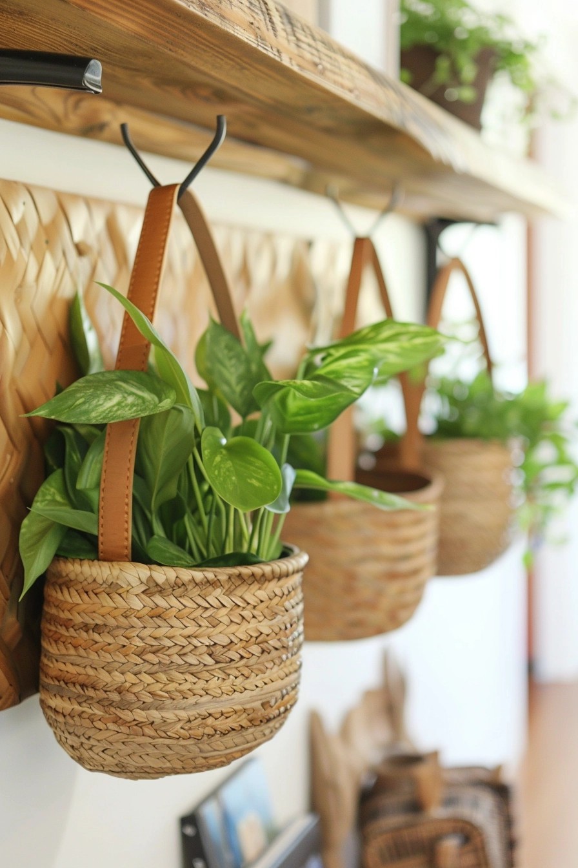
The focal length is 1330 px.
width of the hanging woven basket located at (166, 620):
17.2 cm
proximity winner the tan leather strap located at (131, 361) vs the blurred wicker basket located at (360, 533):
The tan leather strap
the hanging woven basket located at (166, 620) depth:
87.8 cm
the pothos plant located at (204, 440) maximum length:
32.9 cm
